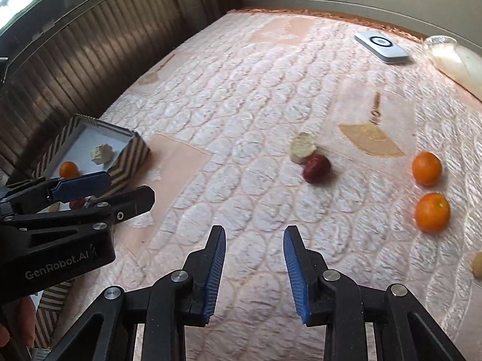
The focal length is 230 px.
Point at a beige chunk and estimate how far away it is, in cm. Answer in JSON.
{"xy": [302, 146], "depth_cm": 20.6}
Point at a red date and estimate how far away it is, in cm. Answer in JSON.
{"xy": [317, 168], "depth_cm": 18.8}
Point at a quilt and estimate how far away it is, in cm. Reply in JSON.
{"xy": [249, 91], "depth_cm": 28.6}
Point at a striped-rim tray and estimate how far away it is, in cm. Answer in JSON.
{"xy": [135, 156], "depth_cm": 24.0}
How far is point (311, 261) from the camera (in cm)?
8.9
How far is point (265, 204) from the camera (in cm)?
19.7
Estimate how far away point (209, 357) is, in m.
0.134
